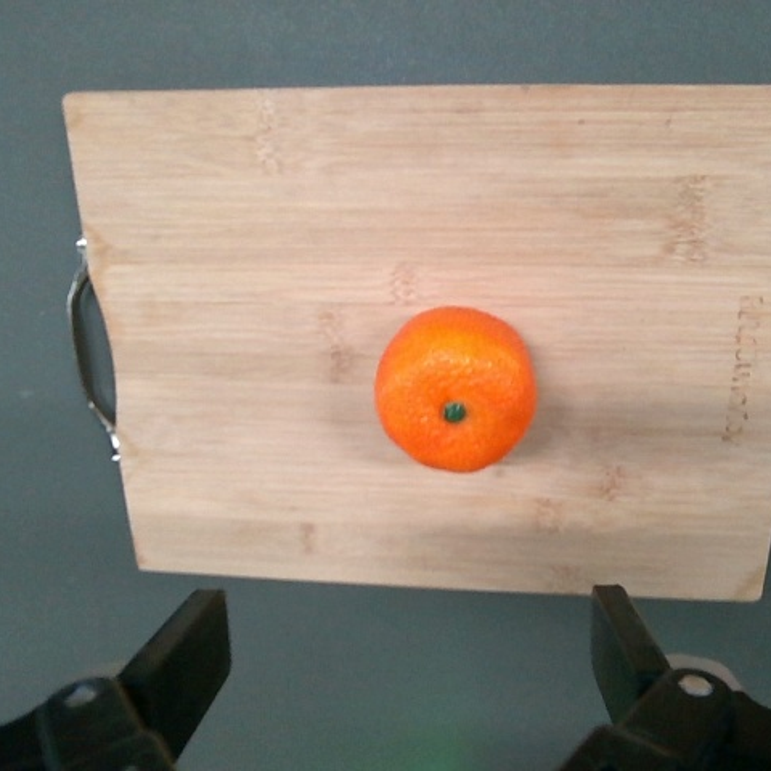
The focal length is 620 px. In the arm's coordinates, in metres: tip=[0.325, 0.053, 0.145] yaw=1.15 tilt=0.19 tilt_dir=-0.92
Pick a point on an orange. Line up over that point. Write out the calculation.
Orange: at (455, 378)
Where the gripper would land: (456, 445)
Offset right in the image ≈ 0.005 m
Offset up in the image ≈ 0.047 m
Image right, in the arm's axes = (cos(yaw), sin(yaw)) = (cos(1.15), sin(1.15)) = (0.408, 0.913)
Image up, in the arm's axes = (-sin(yaw), cos(yaw)) = (-0.913, 0.408)
Move = offset right × image right + offset up × image up = 0.005 × (0.408, 0.913) + 0.047 × (-0.913, 0.408) = (-0.041, 0.024) m
Target = tip + move = (0.325, 0.053) + (-0.041, 0.024) = (0.284, 0.077) m
Distance to move = √((-0.041)² + 0.024²) = 0.048 m
Already lined up (within 0.02 m)? 0.048 ≥ 0.02, so no
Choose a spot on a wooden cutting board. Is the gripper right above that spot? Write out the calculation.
Wooden cutting board: at (636, 224)
Where the gripper would land: (456, 445)
Offset right in the image ≈ 0.079 m
Offset up in the image ≈ 0.103 m
Image right, in the arm's axes = (cos(yaw), sin(yaw)) = (cos(1.15), sin(1.15)) = (0.408, 0.913)
Image up, in the arm's axes = (-sin(yaw), cos(yaw)) = (-0.913, 0.408)
Move = offset right × image right + offset up × image up = 0.079 × (0.408, 0.913) + 0.103 × (-0.913, 0.408) = (-0.062, 0.114) m
Target = tip + move = (0.325, 0.053) + (-0.062, 0.114) = (0.263, 0.167) m
Distance to move = √((-0.062)² + 0.114²) = 0.130 m
Lined up (within 0.02 m)? 0.130 ≥ 0.02, so no
